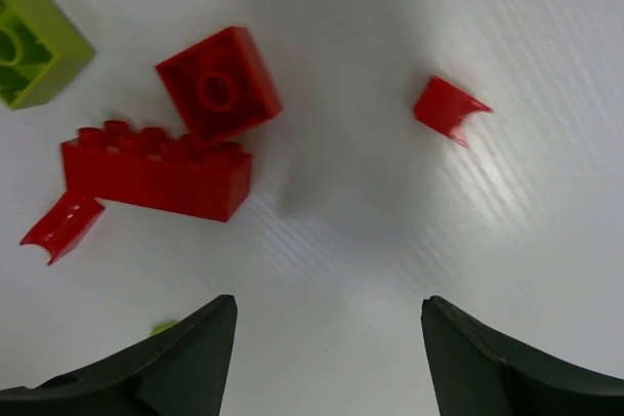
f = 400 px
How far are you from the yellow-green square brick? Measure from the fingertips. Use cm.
14.3 centimetres
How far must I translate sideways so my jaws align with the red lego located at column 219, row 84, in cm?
Left: 3.8 centimetres
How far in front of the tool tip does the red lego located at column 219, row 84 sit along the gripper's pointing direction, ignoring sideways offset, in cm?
5.8 centimetres
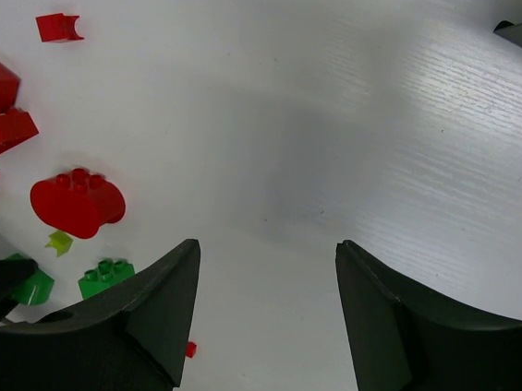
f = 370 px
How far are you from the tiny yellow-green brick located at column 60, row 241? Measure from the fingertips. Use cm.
25.2 centimetres
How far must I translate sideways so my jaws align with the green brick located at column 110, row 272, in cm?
Left: 13.2 centimetres
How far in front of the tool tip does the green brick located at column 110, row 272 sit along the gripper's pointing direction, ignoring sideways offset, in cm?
6.7 centimetres
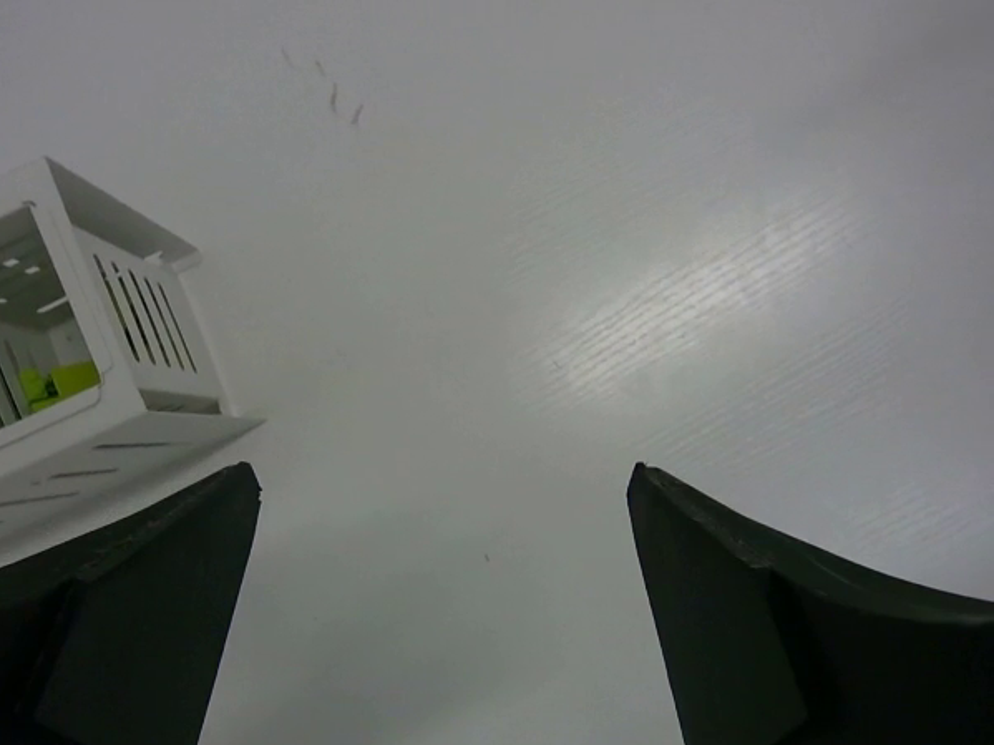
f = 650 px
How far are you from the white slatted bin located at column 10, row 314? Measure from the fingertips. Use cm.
27.6 centimetres
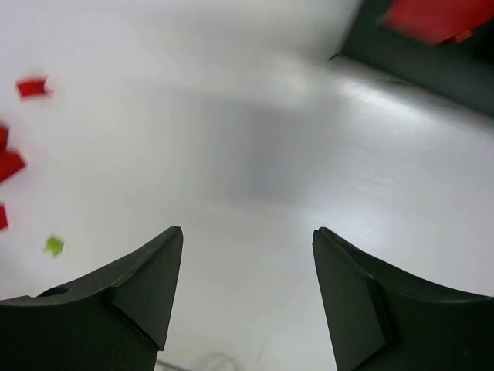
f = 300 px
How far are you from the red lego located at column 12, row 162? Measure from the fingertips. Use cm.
30.9 centimetres
